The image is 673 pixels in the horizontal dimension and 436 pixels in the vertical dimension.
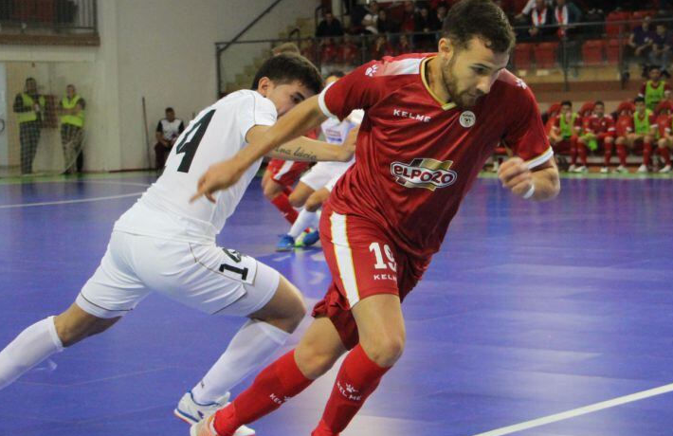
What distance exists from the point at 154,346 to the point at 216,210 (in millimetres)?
2711

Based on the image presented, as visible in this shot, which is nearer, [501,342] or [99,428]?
[99,428]

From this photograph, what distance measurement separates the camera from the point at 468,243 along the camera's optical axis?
13.9m

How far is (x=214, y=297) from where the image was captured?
5.66m

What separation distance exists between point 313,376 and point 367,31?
87.8 feet

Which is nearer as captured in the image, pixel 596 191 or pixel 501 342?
pixel 501 342

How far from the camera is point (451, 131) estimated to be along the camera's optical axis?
4.87 metres

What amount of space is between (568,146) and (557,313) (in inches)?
685

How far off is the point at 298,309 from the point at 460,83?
148cm

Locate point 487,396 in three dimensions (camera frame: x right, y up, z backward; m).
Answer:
(0.75, -0.89, -6.50)

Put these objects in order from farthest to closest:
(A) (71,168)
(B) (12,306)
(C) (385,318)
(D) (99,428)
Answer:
(A) (71,168) > (B) (12,306) > (D) (99,428) > (C) (385,318)

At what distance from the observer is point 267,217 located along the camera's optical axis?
58.4 ft

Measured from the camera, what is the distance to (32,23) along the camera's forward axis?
3024 cm

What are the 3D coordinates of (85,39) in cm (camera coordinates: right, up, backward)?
(-598, 427, -3141)

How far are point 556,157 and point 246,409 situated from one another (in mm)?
21341

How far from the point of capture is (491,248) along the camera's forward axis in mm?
13288

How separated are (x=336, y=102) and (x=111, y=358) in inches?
143

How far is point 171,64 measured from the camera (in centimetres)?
3363

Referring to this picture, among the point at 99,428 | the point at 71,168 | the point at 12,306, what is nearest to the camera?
the point at 99,428

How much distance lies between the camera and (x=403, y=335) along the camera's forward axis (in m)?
4.76

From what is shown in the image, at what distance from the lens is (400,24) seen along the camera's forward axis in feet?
102

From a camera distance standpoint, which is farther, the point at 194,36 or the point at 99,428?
the point at 194,36

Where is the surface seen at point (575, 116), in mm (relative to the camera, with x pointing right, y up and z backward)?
(4786, 2038, -25882)
